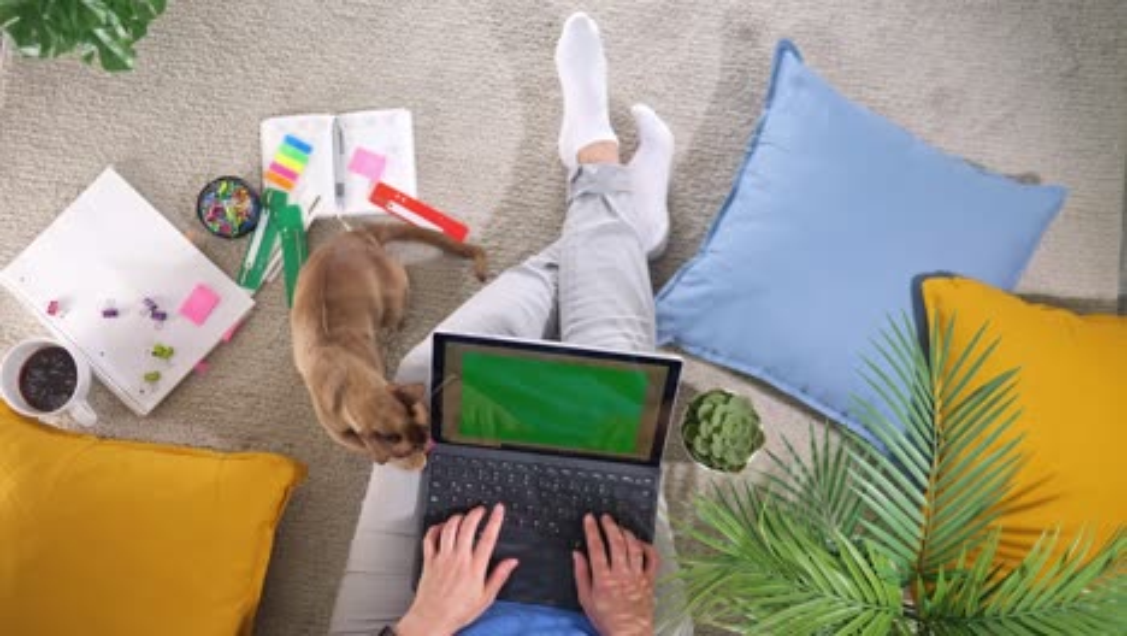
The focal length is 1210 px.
Can I get the width of the blue throw pillow seen at (836,239) in feet?
=> 1.6
What does the laptop measure across in feet?
=> 1.1
So how long's the laptop keyboard in feet?
=> 1.0
What's the real length of the white sock seen at (581,87), longest dimension in feet?
=> 0.8
Guess how far the white sock seen at (581,87) is from the lens. (in feet)
=> 6.1
Distance, the laptop seen at (545,446) to the blue throw pillow seen at (836,239) in feet?
=> 1.6
